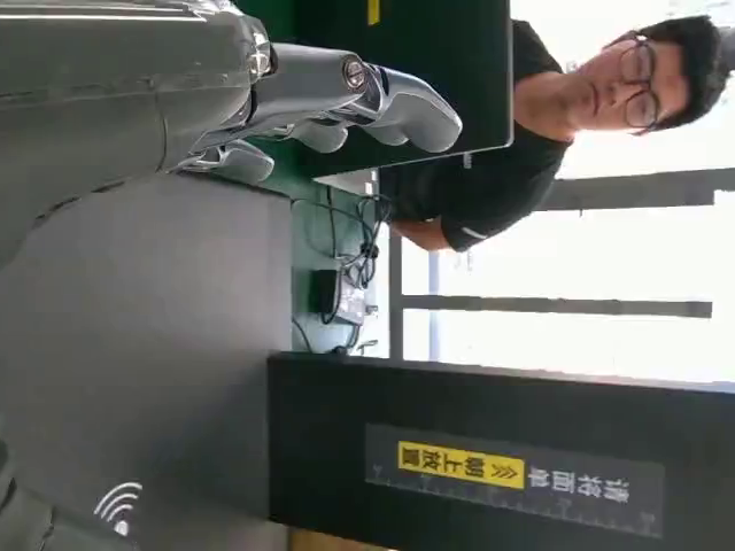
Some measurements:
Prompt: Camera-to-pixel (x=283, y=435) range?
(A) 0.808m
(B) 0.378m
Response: B

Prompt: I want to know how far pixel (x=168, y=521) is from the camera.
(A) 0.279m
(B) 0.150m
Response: A

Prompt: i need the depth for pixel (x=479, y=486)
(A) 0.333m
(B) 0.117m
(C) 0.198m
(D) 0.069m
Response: A

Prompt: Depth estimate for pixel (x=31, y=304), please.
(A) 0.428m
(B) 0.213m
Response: B

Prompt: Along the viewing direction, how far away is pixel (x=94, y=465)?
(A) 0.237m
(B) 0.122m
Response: A

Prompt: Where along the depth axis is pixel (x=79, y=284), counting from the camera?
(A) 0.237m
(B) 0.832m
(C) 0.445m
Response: A

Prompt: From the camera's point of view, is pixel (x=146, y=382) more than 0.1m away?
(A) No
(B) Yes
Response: B

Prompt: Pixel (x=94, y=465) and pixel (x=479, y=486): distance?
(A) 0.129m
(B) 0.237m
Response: B

